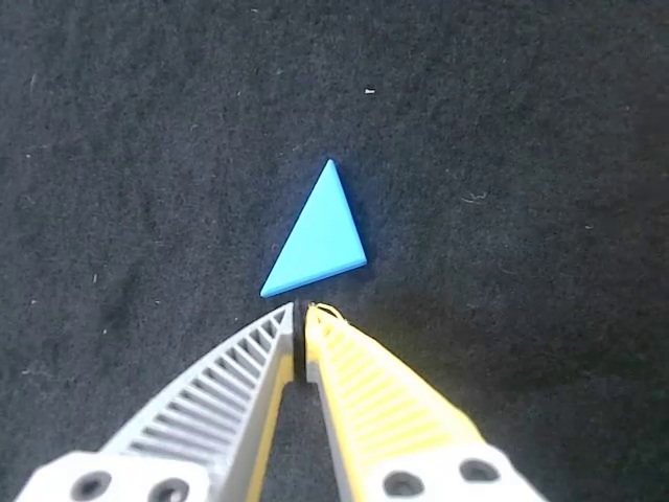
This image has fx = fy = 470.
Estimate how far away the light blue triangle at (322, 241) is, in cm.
13.8
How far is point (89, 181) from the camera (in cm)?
16.9
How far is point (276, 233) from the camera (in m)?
0.15
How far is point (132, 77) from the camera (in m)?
0.17
